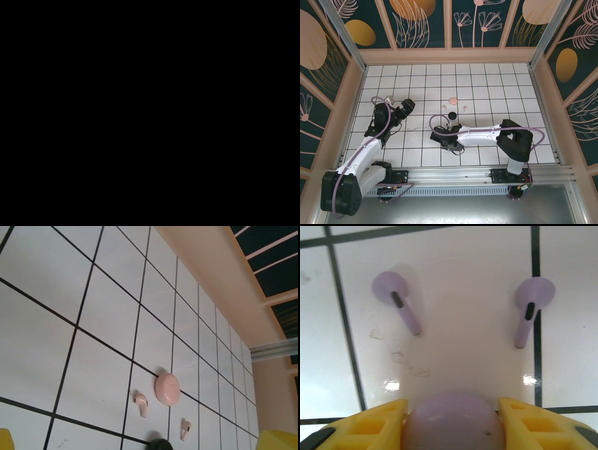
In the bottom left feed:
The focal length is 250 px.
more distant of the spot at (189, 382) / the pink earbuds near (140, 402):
The spot at (189, 382)
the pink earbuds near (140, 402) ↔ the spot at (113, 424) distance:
53 mm
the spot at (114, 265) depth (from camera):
365 mm
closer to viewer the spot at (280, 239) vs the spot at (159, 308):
The spot at (159, 308)
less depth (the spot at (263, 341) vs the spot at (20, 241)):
The spot at (20, 241)
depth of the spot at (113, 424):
283 mm
